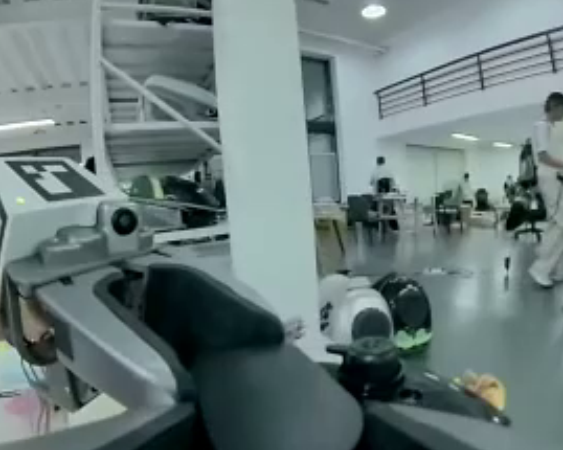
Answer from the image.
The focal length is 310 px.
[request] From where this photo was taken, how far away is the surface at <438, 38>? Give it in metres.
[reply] 5.964
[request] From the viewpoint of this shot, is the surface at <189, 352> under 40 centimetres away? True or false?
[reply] true
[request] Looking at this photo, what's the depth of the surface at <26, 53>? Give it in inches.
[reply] 99.1
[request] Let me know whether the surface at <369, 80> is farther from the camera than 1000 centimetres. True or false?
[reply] false
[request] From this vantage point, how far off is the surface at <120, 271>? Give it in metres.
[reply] 0.171
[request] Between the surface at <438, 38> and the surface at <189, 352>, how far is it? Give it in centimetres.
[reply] 790.8
